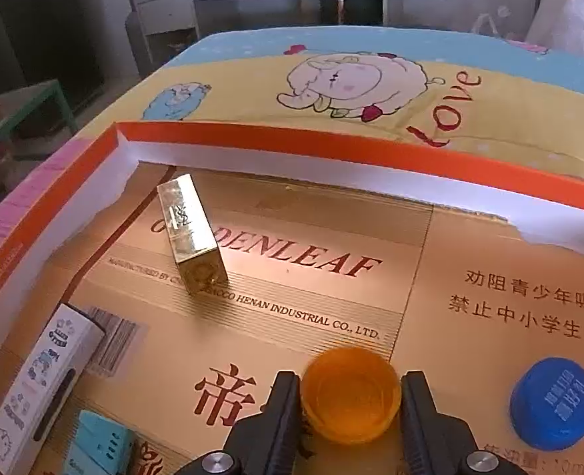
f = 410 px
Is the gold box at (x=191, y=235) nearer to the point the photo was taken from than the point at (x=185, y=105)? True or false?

true

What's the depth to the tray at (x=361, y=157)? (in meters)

0.177

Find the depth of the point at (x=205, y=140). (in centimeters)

20.9

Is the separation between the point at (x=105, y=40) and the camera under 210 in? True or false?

true

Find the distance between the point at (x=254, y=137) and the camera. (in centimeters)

19.5

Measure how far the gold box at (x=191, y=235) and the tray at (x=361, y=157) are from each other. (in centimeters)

8.0

